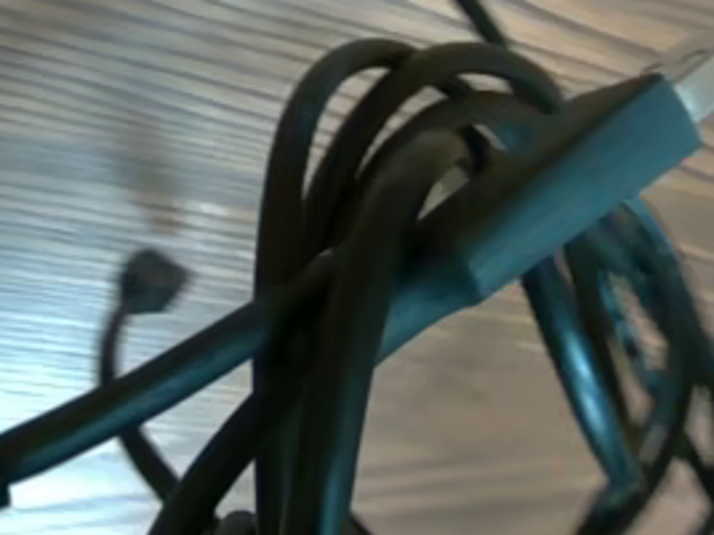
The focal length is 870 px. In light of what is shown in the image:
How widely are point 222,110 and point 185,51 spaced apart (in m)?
0.019

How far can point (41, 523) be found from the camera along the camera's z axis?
277mm

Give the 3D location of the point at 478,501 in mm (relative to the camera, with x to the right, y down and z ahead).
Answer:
(46, 90, 339)

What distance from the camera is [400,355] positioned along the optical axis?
0.296m

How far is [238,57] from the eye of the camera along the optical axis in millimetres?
233

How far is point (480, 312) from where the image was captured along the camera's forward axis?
11.76 inches

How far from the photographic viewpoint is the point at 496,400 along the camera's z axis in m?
0.319

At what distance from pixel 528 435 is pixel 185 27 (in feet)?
0.652

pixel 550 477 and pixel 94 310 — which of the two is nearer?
pixel 94 310

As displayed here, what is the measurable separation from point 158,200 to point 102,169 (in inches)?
0.72

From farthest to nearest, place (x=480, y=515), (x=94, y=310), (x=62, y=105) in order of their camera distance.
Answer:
(x=480, y=515)
(x=94, y=310)
(x=62, y=105)

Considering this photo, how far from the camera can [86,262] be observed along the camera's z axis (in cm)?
24.4

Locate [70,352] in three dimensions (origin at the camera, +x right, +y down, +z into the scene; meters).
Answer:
(-0.086, 0.025, 0.254)

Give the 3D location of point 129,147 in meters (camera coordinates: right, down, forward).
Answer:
(-0.063, -0.033, 0.233)

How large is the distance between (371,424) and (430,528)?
0.196ft

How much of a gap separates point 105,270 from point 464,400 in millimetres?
138

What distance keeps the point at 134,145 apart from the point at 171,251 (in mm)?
35

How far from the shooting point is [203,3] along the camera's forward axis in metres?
0.224

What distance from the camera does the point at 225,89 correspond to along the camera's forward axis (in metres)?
0.235

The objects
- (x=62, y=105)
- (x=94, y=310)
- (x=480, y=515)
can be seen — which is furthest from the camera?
(x=480, y=515)

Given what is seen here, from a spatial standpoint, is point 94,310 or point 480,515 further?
point 480,515

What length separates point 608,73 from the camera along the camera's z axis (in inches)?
10.81
